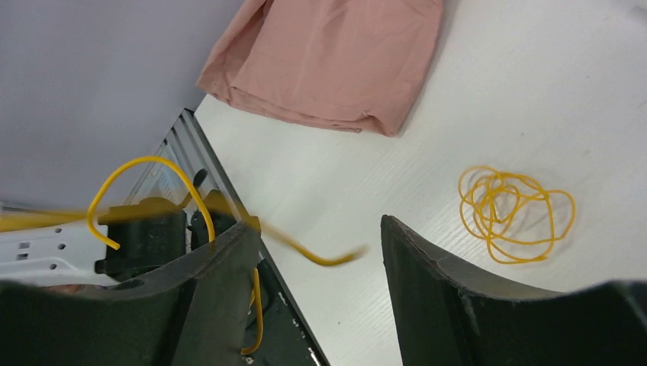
distance camera the pink cloth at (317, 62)
No need to be exact. Reply in plain English.
=> It's roughly 40 cm from the lens.
Verify: TCP axis passes within 4 cm of the pink cloth. Yes or no?
=> No.
